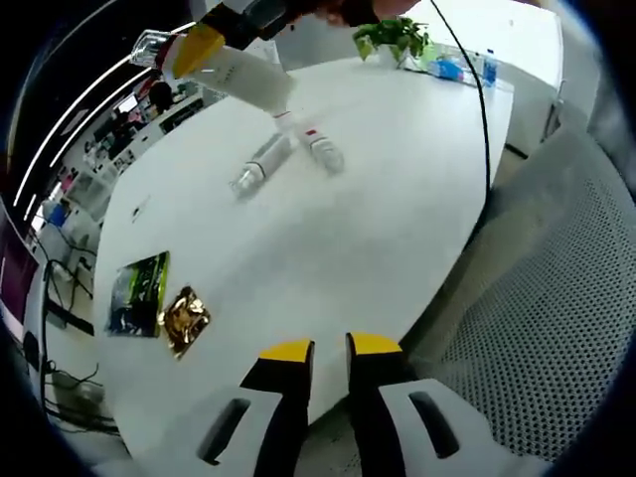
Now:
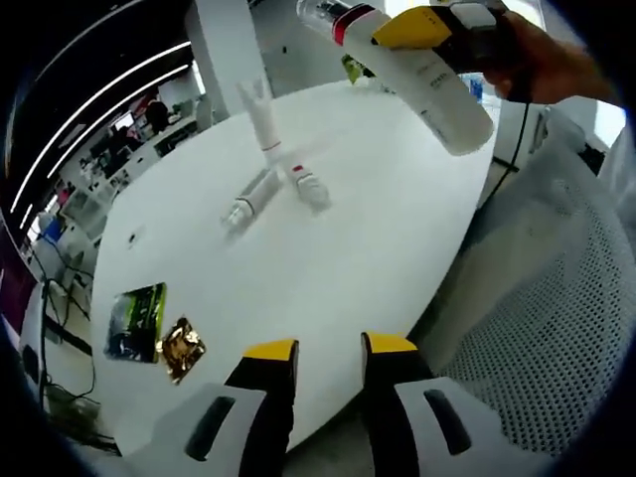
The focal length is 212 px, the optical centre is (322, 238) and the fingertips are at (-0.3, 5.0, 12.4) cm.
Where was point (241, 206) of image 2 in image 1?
[252, 169]
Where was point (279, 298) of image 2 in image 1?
[291, 264]
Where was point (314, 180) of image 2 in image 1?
[328, 143]
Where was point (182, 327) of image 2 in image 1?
[185, 296]
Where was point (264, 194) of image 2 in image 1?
[276, 158]
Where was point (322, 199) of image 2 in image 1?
[337, 162]
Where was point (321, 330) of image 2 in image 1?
[333, 302]
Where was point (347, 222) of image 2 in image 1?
[363, 185]
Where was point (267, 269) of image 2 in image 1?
[279, 233]
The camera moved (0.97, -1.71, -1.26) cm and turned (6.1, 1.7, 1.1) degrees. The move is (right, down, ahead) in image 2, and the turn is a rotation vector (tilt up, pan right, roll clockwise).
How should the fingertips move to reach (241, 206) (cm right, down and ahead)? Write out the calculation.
In image 1: (252, 169)
Lens distortion: too large to triangulate
Estimated depth ≈ 27.3 cm
Right of the camera ≈ -11.0 cm
Down from the camera ≈ -4.5 cm
Offset = (right, down, depth) − fingertips = (-11.0, -4.5, 27.3) − (-0.3, 5.0, 12.4) = (-10.7, -9.5, 14.9) cm
Between the fingers? no
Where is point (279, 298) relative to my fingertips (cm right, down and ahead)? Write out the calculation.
In image 1: (291, 264)
Lens distortion: too large to triangulate
Estimated depth ≈ 20.2 cm
Right of the camera ≈ -4.2 cm
Down from the camera ≈ 6.0 cm
Offset = (right, down, depth) − fingertips = (-4.2, 6.0, 20.2) − (-0.3, 5.0, 12.4) = (-3.9, 1.0, 7.8) cm
Between the fingers? no
